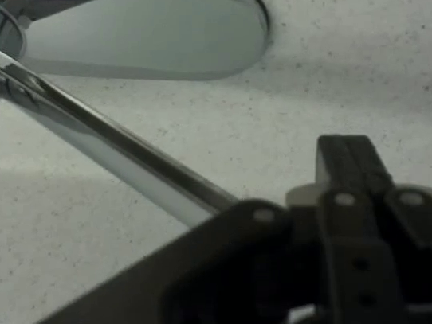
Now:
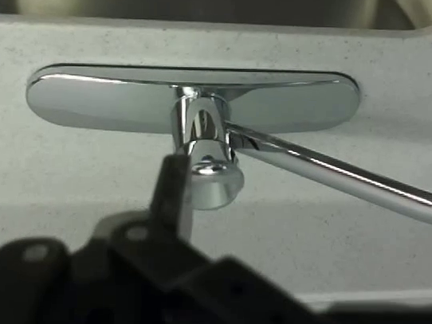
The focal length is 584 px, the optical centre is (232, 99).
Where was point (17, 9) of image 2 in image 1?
out of view
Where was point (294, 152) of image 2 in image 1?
[66, 112]
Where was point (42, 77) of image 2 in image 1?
out of view
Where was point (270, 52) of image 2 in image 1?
out of view
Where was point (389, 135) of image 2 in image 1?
[341, 101]
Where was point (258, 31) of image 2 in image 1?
out of view
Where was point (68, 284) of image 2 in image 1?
on the gripper
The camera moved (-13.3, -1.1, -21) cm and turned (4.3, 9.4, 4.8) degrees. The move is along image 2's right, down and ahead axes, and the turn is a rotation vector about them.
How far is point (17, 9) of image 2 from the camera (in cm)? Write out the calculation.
Match in image 1: out of view, so can't triangulate
Estimated depth ≈ 42.0 cm
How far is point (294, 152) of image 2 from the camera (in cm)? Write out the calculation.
Match in image 1: (66, 112)
Lens distortion: small
Corrected for the turn = (66, 112) rotated by (-4.3, -9.4, -4.8) degrees = (-41, 177)
Shift in x = -41 − 294 = -335 px
Pixels from centre = -41 − 232 = -273 px
Depth = (focal length × move right − pixels from centre × move ahead) ÷ shift = (584 × (-13.3) − (-273) × (-21)) ÷ (-335) = (-7767.2 − 5733) ÷ (-335) = -13500.2 ÷ (-335) = 40.3 cm
